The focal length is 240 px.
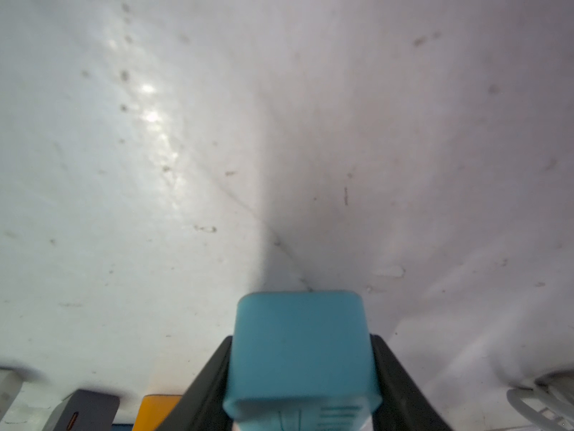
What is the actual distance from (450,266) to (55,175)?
4.50 inches

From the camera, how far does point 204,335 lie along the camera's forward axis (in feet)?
0.364

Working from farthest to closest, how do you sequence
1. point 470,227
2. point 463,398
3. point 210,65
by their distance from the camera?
point 463,398 > point 470,227 > point 210,65

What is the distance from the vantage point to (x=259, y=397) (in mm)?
73

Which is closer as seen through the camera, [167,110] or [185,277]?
[167,110]

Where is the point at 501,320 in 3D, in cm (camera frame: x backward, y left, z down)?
(-10.1, -9.6, 4.4)

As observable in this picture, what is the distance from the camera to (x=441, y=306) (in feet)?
0.308

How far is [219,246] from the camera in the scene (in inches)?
2.95

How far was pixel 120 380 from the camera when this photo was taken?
146 mm

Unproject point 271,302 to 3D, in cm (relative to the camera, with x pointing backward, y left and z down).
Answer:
(-8.7, 0.5, 2.9)

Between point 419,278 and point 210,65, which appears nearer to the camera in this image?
point 210,65

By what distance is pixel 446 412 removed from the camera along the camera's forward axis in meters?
0.197

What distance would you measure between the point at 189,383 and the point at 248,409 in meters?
0.094

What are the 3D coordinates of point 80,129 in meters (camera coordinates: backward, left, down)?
(-0.054, 0.043, -0.017)

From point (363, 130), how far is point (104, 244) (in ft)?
0.256

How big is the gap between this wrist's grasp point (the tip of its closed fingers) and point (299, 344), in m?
0.019

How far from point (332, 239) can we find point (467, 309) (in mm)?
73

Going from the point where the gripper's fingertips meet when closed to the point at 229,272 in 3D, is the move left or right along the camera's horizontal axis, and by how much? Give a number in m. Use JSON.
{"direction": "left", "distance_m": 0.027}

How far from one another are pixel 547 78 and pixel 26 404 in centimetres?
29.1

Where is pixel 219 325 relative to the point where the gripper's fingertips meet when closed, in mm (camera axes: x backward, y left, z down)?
(-10, 36, -5)

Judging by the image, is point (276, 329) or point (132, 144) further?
point (276, 329)

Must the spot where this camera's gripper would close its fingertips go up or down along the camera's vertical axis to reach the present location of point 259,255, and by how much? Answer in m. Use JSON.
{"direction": "up", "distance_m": 0.037}

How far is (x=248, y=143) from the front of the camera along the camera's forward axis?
0.054m

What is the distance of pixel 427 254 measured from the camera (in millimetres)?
75

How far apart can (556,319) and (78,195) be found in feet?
0.604

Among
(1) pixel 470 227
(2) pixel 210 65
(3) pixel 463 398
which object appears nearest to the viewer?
(2) pixel 210 65

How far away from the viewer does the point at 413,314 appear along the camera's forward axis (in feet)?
0.323
